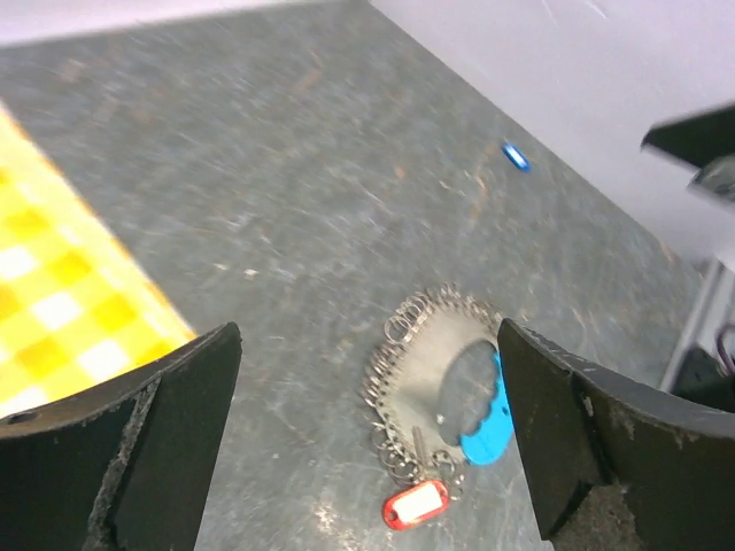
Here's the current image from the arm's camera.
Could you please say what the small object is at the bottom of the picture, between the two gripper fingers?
A red tag with a white label
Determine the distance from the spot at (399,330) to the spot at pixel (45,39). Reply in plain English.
47.6 centimetres
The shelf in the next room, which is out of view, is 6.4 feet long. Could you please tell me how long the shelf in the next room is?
6.4 feet
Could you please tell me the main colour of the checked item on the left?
Yellow and white
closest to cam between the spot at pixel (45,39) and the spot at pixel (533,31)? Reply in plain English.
Should be the spot at pixel (45,39).
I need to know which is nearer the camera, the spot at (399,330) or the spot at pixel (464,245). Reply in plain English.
The closer one is the spot at (399,330).
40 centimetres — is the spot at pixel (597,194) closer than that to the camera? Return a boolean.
false
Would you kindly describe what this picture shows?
Two dark gripper fingers are over a worn grey surface holding a curved grey item edged with small metal loops, a red tag and a bright blue piece, with a yellow and white checked item at the left.
